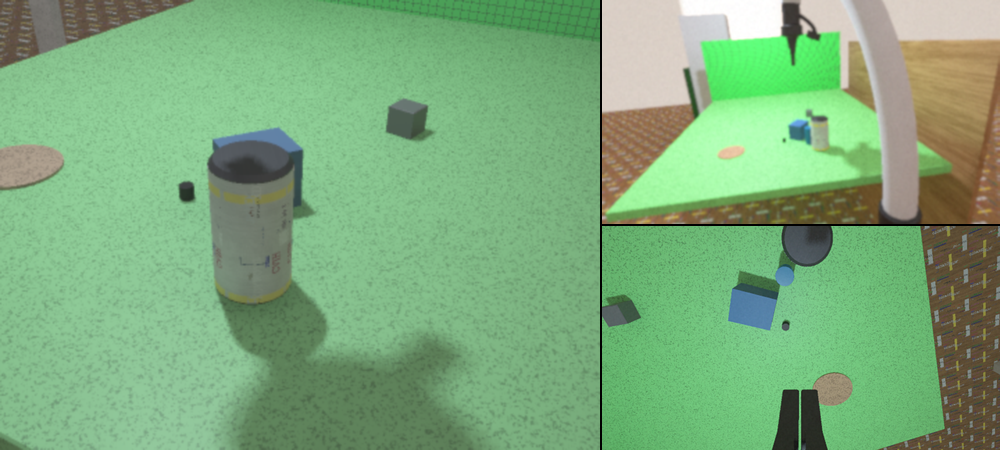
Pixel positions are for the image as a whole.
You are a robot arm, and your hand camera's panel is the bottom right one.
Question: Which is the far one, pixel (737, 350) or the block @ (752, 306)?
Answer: pixel (737, 350)

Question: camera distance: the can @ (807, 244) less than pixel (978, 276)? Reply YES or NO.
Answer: YES

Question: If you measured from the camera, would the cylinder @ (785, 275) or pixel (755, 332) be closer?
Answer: cylinder @ (785, 275)

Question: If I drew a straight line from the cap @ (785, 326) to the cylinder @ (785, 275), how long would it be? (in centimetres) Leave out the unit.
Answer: 12.0

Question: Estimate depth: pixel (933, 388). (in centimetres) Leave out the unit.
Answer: 50.8

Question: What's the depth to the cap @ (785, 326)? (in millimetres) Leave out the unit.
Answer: 400

